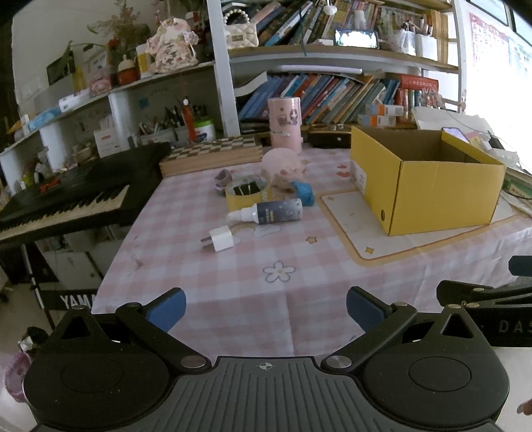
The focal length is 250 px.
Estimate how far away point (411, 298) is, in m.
0.320
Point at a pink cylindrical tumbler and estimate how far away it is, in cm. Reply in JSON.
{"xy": [285, 110], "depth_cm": 58.7}
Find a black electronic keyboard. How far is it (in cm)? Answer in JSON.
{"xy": [108, 191], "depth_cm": 57.9}
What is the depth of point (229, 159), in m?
0.629
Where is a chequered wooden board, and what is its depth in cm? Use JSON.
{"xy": [224, 144], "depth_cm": 66.5}
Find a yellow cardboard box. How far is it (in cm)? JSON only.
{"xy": [420, 180], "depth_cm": 28.2}
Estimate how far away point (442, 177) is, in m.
0.277
